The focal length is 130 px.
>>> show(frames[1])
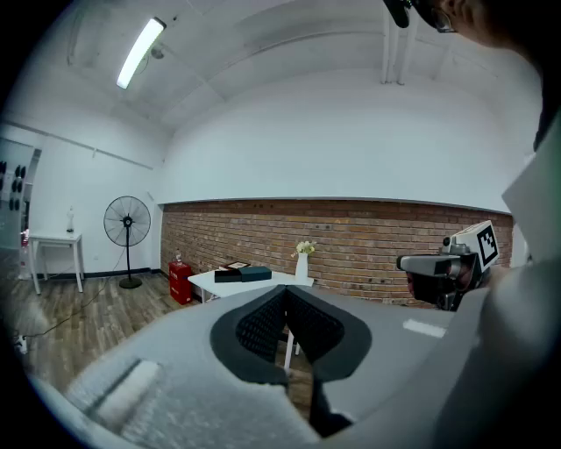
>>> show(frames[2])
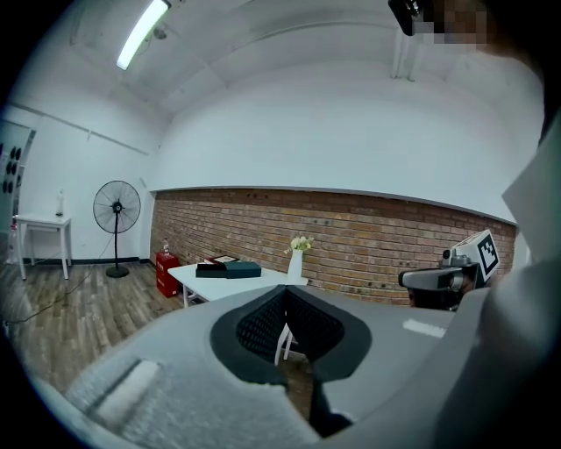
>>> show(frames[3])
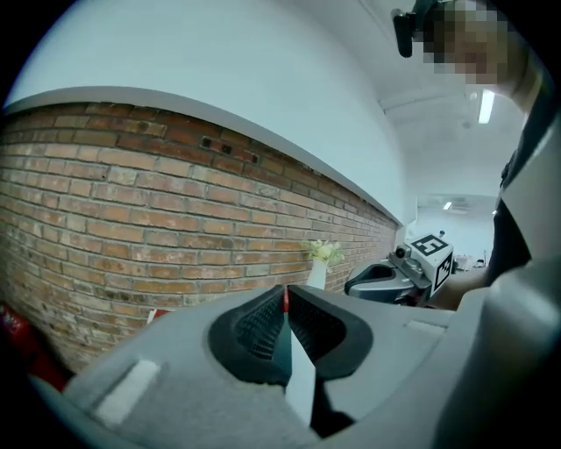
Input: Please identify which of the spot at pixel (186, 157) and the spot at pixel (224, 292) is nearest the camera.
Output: The spot at pixel (186, 157) is closest.
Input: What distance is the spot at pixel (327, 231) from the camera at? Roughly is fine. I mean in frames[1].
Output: It's about 107 cm away.
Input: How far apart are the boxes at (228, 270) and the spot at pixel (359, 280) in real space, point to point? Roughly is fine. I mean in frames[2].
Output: Straight line: 92 cm.
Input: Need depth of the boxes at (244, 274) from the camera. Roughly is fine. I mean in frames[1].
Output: Roughly 90 cm from the viewpoint.
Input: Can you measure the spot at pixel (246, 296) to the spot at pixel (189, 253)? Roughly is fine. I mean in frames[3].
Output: Somewhere around 45 cm.
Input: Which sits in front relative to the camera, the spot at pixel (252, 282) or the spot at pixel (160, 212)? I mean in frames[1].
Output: The nearer one is the spot at pixel (252, 282).
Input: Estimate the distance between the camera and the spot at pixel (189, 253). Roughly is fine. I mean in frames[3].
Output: Around 40 cm.
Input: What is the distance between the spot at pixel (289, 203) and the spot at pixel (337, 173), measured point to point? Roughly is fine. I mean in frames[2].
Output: ~44 cm
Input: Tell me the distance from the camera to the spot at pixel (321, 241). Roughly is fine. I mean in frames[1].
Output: 108 cm from the camera.
